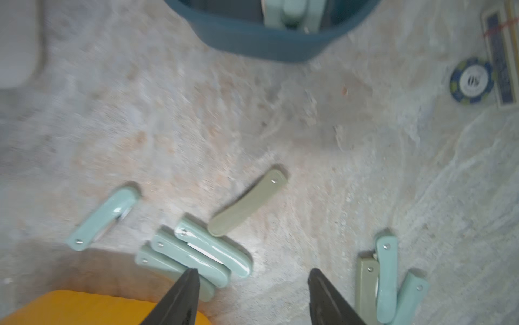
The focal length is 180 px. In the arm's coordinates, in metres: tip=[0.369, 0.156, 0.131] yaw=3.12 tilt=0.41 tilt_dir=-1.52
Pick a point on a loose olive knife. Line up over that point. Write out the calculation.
Loose olive knife: pixel (248, 204)
Where the gripper would land: (256, 211)
Gap right in the picture ~ -0.010 m
Gap up in the picture ~ 0.009 m
Picture right, in the arm's axes = (cos(yaw), sin(yaw)) = (cos(3.12), sin(3.12)) = (-1.000, 0.022)
Picture up, in the arm's axes = (-sin(yaw), cos(yaw)) = (-0.022, -1.000)
Move = gap right * picture right + gap up * picture up = -0.010 * (-1.000, 0.022) + 0.009 * (-0.022, -1.000) = (0.010, -0.009) m
Goal = tip + move = (0.369, 0.156) + (0.010, -0.009) = (0.379, 0.147) m
Distance to move = sqrt(0.010**2 + (-0.009)**2) = 0.013 m
Lined up before the move (within 0.02 m)? 0.013 < 0.02, so yes
